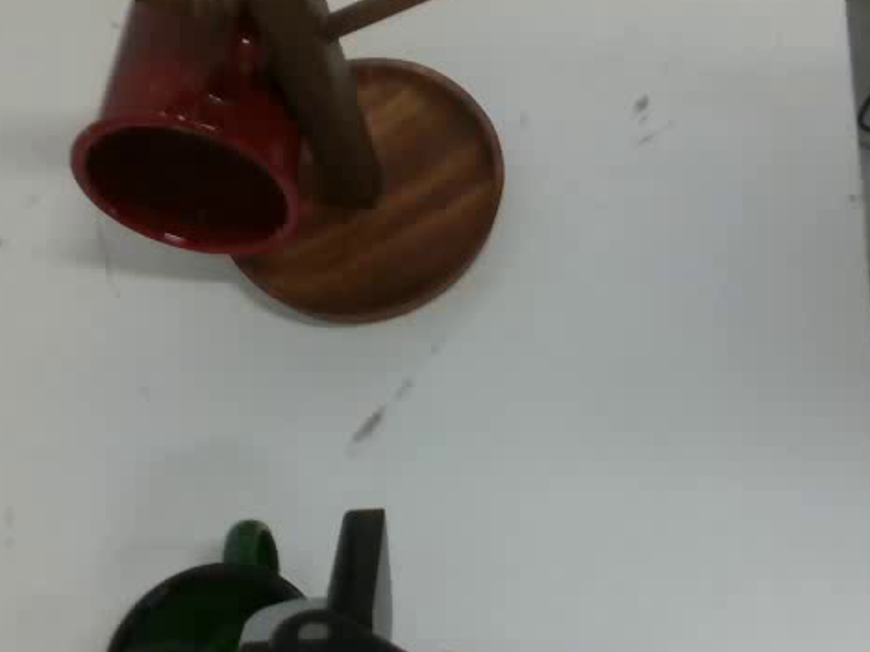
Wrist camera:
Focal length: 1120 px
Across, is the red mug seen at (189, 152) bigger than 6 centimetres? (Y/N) Y
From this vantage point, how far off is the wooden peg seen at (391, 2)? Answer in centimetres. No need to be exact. Roughly 41 centimetres.
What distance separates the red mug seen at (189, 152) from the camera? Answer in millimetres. Maybe 550 millimetres.
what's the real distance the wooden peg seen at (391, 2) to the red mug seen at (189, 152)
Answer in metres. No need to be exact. Roughly 0.17 metres.
